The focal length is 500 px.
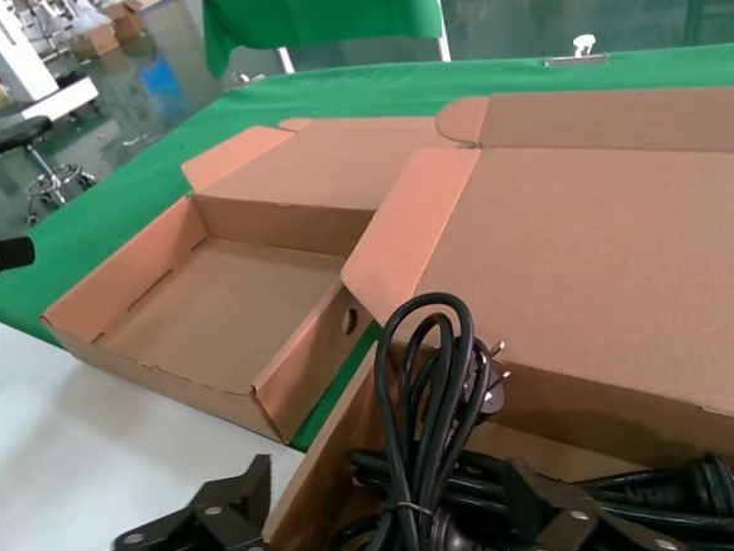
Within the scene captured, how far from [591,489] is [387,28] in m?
1.90

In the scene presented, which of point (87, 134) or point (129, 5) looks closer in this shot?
point (87, 134)

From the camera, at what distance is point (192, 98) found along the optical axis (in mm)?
3548

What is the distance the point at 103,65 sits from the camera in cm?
536.8

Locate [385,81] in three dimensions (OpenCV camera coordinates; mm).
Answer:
(27, -283, 729)

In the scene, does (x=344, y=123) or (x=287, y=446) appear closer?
(x=287, y=446)

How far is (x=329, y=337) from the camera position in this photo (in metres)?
0.33

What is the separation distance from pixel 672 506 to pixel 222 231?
43.8 cm

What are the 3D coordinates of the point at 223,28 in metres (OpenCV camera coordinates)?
(-0.674, -1.157, 2.341)

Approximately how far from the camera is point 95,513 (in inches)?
12.07

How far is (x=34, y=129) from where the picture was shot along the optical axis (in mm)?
2454

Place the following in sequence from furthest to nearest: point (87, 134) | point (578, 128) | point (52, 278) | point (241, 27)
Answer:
point (87, 134), point (241, 27), point (52, 278), point (578, 128)

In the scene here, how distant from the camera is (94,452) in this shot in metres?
0.34

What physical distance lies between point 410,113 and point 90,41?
6385 millimetres

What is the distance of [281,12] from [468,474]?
87.80 inches

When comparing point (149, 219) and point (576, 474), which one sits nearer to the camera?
point (576, 474)

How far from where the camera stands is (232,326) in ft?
1.33

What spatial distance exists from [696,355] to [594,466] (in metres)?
0.07

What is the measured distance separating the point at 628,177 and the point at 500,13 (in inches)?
115.89

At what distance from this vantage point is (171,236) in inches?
19.24

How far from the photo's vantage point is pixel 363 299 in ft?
0.99

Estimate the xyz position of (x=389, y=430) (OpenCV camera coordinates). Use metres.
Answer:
(0.010, 0.067, 0.214)

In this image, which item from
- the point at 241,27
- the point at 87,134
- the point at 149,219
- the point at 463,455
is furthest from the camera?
the point at 87,134
